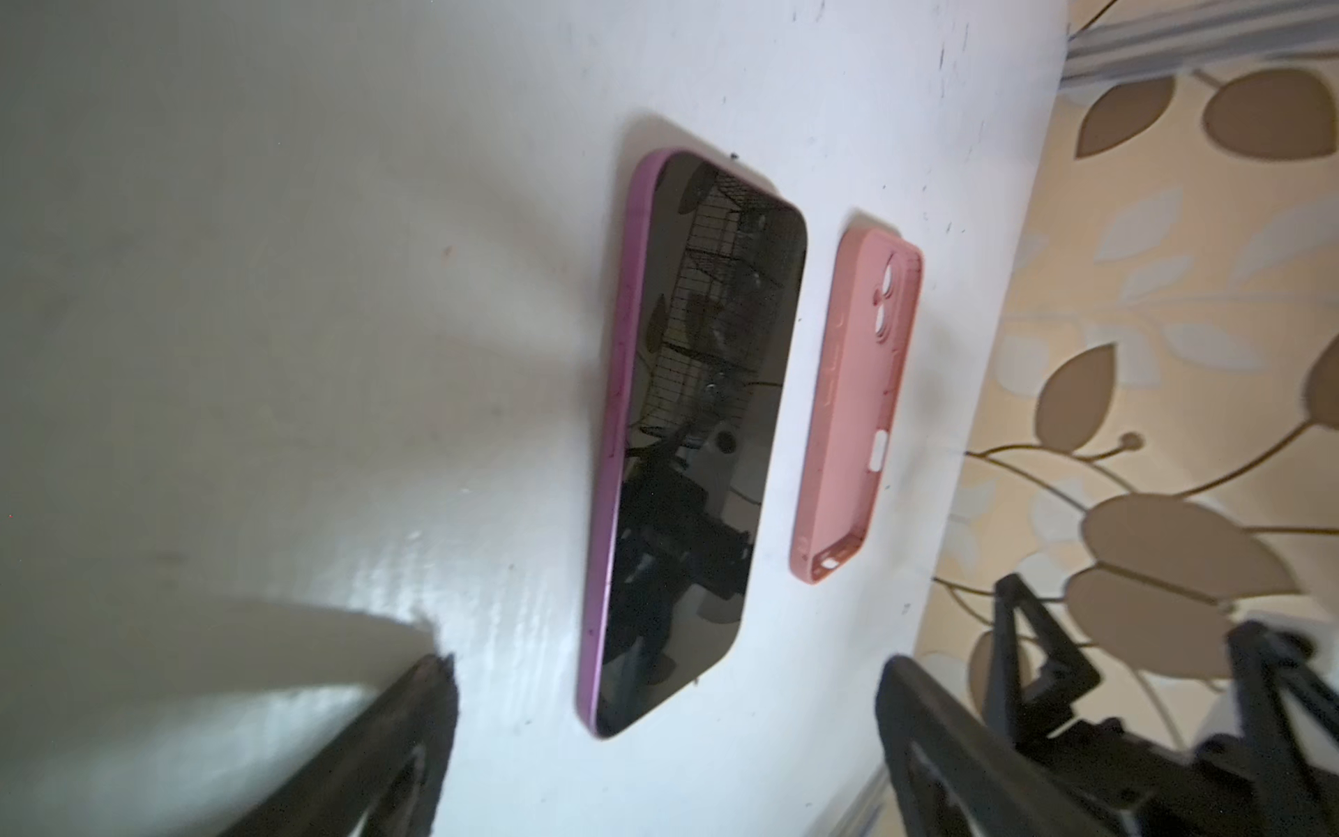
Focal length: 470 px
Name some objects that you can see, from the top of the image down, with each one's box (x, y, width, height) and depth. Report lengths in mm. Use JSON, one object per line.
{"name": "pink smartphone", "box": [578, 149, 229, 588], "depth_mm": 127}
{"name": "pink phone case", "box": [578, 149, 101, 581], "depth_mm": 108}
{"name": "pink phone case", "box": [791, 225, 132, 359], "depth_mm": 220}

